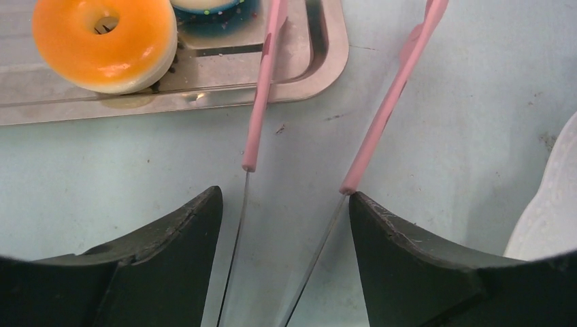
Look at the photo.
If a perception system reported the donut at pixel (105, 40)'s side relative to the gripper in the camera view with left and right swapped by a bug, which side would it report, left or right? right
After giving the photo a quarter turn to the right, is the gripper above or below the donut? below
